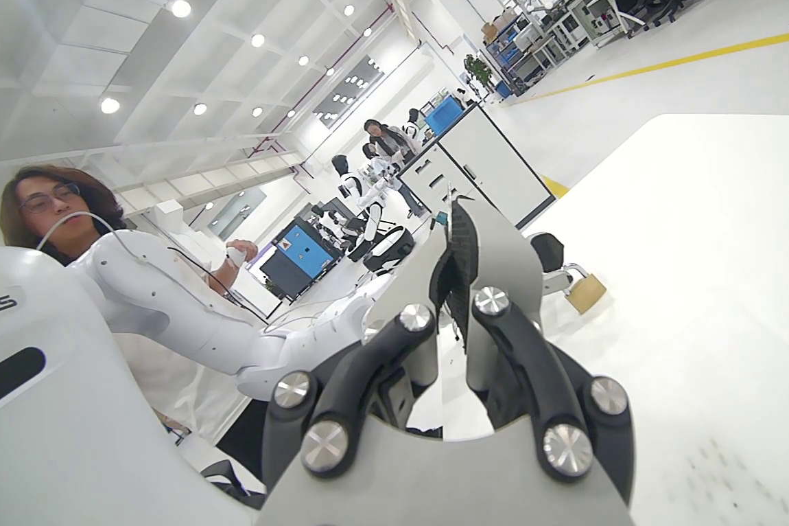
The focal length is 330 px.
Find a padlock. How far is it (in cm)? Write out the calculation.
Location: (588, 289)
Edges: (567, 297), (591, 274)
Size in pixels = sqrt((591 - 567)^2 + (297 - 274)^2) = 33 px
Physical size: about 4.1 cm
Distance = focal length * physical size / size in pixels = 330 * 4.1 / 33 = 41.0 cm
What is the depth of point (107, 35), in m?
2.63
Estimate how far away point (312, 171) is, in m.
6.02
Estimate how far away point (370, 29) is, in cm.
598.5
